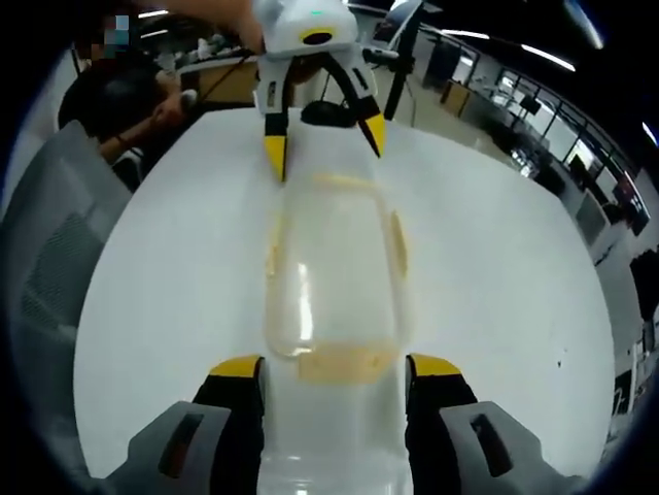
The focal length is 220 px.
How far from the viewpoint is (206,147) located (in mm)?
261

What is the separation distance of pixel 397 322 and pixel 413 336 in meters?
0.018

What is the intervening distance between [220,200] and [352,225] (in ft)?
0.467

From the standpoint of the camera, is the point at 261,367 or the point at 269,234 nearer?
the point at 261,367

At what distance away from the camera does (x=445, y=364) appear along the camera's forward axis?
3.29 inches

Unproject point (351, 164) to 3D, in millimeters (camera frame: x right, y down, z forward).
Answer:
(25, -118, 271)

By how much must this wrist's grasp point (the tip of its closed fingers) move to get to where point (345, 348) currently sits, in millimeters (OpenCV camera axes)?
(-2, 13, 19)

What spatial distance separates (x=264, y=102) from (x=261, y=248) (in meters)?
0.141

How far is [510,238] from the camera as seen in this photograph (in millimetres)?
254

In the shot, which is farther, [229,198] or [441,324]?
[229,198]

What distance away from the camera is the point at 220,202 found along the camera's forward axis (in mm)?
205

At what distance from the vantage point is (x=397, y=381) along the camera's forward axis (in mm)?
138

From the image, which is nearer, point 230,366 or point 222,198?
point 230,366

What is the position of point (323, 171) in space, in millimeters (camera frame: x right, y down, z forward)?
(-11, -100, 253)

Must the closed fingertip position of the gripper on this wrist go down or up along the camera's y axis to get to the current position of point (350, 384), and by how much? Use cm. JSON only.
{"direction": "down", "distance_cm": 3.7}

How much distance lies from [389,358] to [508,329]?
15.1 centimetres

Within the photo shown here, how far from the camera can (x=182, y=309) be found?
14.1 centimetres

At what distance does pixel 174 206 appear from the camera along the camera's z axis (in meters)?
0.194

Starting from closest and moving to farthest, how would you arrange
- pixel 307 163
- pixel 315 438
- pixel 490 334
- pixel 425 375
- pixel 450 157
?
pixel 425 375, pixel 315 438, pixel 490 334, pixel 307 163, pixel 450 157

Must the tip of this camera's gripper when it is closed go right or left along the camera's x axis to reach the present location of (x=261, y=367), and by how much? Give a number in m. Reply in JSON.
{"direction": "left", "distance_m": 0.047}

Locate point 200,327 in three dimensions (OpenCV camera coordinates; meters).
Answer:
(-0.101, 0.056, 0.137)

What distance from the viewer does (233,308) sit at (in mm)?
151

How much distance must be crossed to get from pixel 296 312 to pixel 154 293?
0.425ft

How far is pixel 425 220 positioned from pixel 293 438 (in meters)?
0.247

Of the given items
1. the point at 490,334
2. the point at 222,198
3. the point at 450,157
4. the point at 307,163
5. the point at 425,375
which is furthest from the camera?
the point at 450,157

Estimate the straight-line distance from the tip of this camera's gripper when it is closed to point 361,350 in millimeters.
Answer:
27

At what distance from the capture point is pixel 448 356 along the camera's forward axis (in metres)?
0.152
